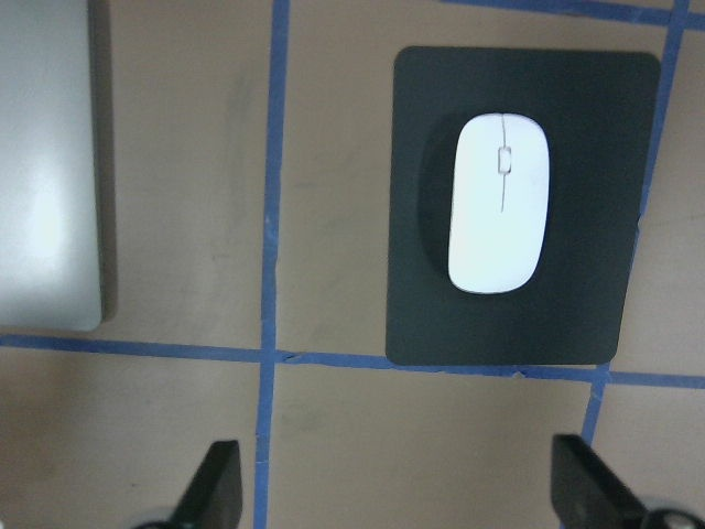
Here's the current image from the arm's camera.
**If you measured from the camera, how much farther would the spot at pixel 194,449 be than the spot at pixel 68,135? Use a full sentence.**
Measured from the camera, the spot at pixel 194,449 sits behind the spot at pixel 68,135 by 66 mm.

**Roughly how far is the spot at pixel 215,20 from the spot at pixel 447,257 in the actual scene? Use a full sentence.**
The spot at pixel 215,20 and the spot at pixel 447,257 are 203 mm apart.

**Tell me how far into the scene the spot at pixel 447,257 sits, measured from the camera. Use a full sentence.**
The picture puts the spot at pixel 447,257 at a depth of 339 mm.

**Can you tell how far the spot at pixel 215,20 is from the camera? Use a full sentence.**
Measured from the camera, the spot at pixel 215,20 is 296 mm away.

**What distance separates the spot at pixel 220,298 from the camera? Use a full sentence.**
As far as I can tell, the spot at pixel 220,298 is 339 mm from the camera.

